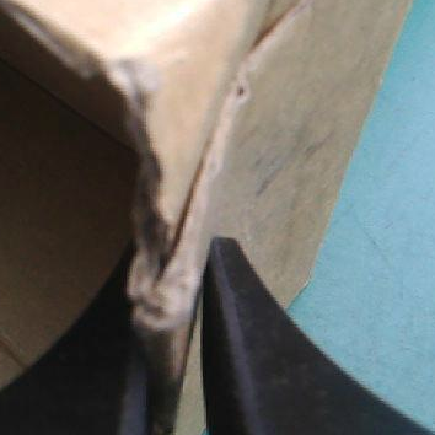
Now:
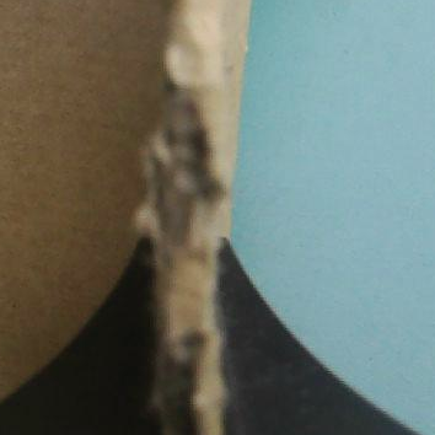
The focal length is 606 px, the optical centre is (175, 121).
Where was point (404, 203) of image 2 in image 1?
out of view
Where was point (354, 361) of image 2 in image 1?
out of view
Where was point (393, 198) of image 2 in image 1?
out of view
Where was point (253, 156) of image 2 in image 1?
out of view
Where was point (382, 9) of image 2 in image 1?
out of view
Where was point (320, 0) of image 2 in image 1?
out of view
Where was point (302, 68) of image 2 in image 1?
out of view
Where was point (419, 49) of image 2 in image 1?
out of view
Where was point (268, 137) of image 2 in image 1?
out of view
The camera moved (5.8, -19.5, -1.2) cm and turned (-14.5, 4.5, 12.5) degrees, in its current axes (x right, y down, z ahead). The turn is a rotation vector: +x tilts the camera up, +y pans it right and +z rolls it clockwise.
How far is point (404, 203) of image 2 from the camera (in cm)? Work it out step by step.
Match in image 1: out of view, so can't triangulate
Depth by eye ≈ 33.2 cm
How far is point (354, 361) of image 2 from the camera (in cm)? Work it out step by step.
Match in image 1: out of view, so can't triangulate
Depth by eye ≈ 30.3 cm
